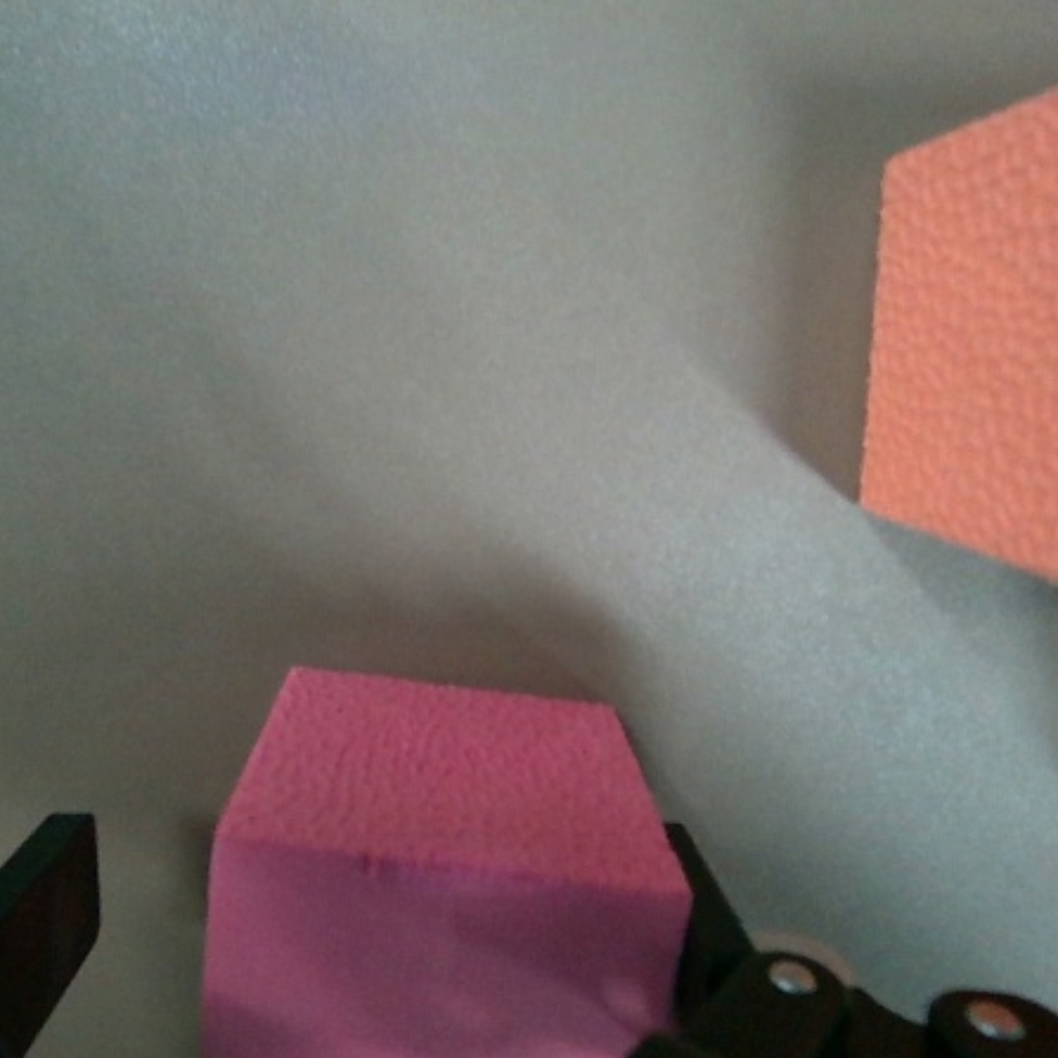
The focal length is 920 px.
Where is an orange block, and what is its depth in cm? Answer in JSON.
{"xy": [1037, 344], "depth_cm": 11.2}
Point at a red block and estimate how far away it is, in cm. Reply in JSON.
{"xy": [441, 857], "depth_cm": 11.2}
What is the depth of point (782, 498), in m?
0.161
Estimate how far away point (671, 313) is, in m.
0.156
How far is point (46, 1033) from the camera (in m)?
0.182
